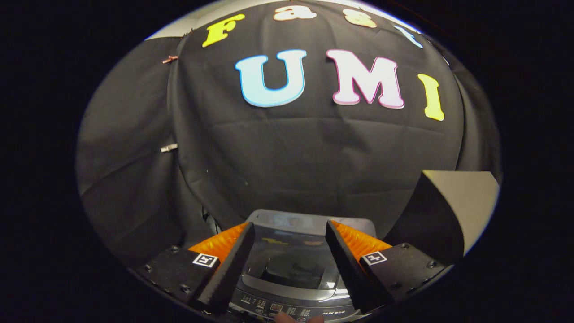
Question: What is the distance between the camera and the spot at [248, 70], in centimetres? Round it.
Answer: 50 cm

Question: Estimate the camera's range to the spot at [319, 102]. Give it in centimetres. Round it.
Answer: 53 cm

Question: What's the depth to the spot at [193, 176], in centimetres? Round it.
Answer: 76 cm

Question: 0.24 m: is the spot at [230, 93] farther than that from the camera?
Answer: Yes

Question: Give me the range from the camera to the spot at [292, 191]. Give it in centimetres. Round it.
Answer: 72 cm

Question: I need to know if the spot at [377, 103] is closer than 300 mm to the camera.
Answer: No

